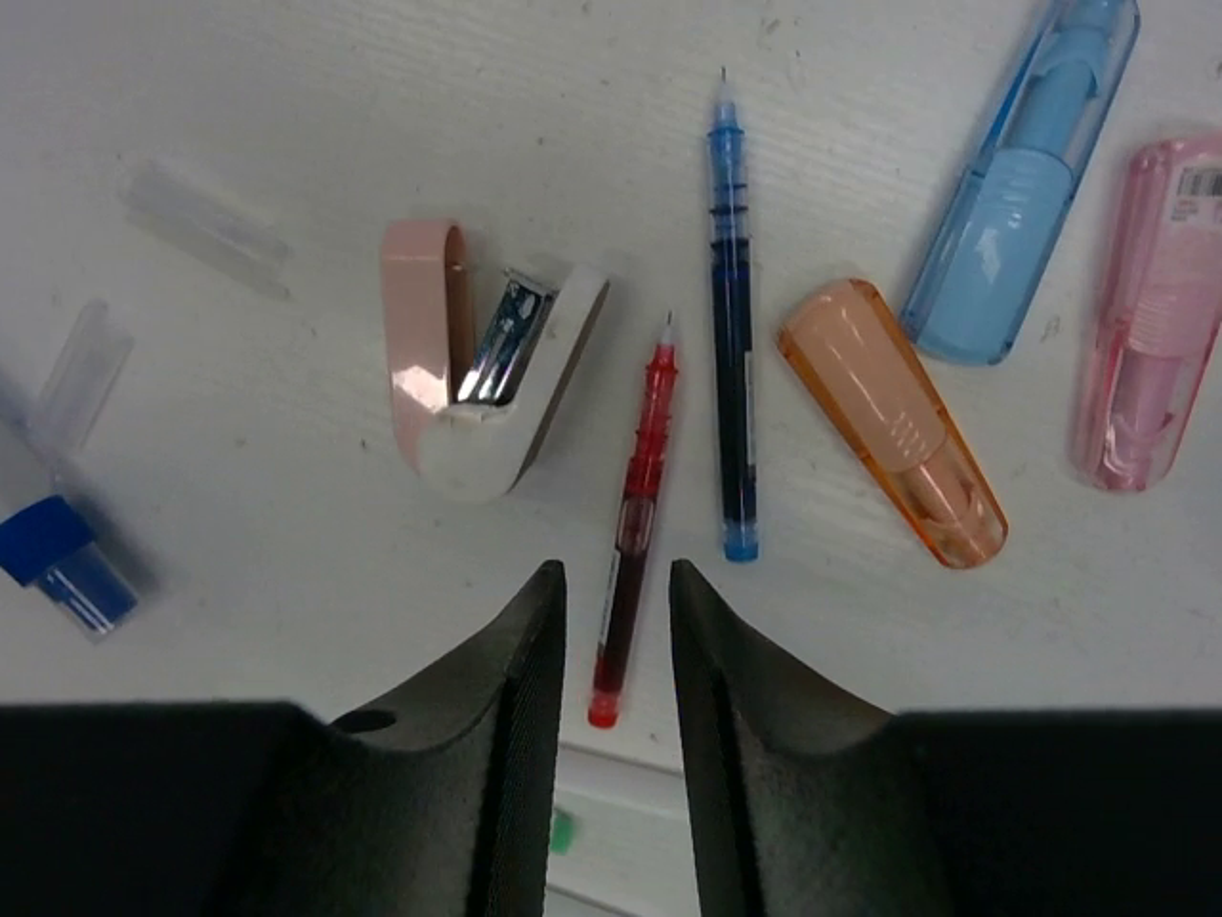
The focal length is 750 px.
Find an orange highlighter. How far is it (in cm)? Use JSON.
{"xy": [842, 342], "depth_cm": 18.1}
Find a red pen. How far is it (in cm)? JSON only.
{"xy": [642, 482], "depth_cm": 20.2}
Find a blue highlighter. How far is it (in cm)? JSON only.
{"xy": [965, 310], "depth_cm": 17.6}
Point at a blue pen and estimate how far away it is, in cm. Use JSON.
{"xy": [732, 243], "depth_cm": 18.1}
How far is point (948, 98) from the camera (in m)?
0.175
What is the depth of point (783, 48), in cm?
17.4
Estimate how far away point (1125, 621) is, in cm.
21.2
